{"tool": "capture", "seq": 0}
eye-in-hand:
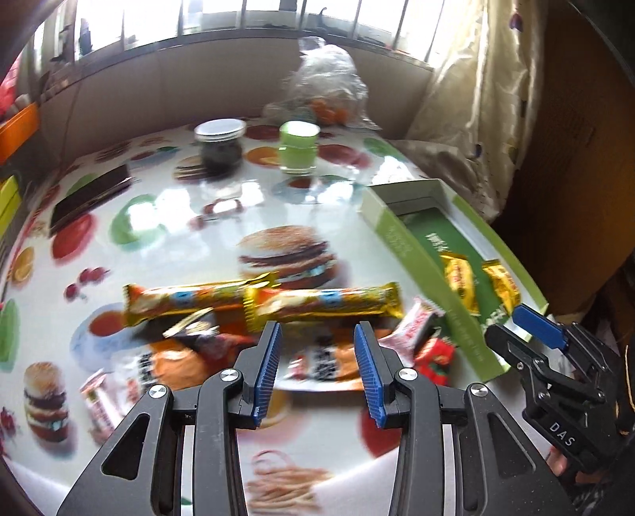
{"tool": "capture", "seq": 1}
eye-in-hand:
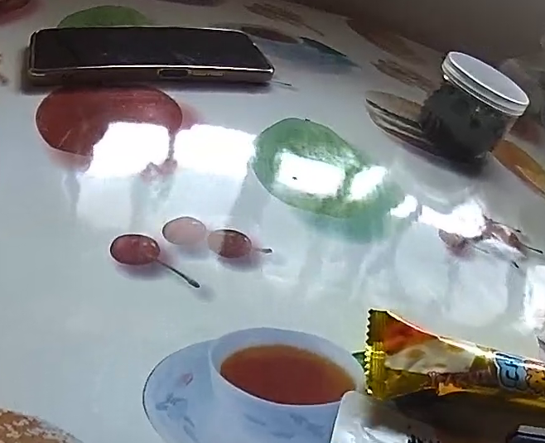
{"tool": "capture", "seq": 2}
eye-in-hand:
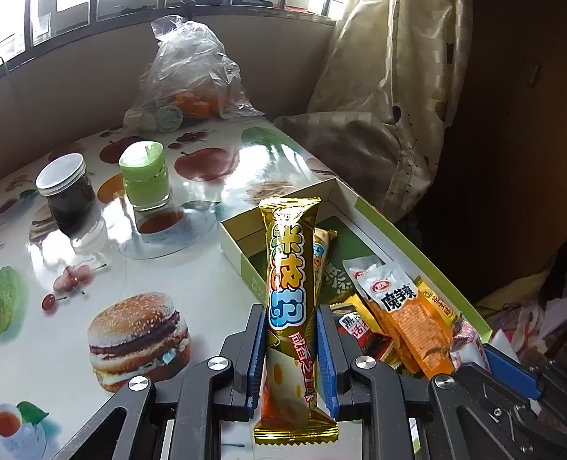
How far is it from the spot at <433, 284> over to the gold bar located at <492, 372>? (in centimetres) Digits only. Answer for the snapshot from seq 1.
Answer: 7
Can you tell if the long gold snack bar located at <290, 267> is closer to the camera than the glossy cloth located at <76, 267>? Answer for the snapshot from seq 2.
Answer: yes
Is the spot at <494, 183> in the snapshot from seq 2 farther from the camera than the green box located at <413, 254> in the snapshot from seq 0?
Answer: yes
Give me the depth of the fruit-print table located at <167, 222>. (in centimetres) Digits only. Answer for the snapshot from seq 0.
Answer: 24
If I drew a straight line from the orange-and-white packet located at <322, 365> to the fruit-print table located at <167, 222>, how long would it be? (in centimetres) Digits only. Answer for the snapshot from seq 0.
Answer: 22
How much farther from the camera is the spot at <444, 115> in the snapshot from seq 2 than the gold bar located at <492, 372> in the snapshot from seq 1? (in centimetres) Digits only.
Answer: 32
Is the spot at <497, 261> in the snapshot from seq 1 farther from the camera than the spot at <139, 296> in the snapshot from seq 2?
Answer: yes
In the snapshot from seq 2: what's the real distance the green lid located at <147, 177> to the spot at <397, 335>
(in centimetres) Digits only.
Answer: 28
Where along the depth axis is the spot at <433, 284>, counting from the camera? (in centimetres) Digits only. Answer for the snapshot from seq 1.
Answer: 25
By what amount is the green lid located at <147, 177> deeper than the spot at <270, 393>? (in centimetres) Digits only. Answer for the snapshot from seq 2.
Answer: 15
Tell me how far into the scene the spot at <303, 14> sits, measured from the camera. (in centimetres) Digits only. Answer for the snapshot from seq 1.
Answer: 50
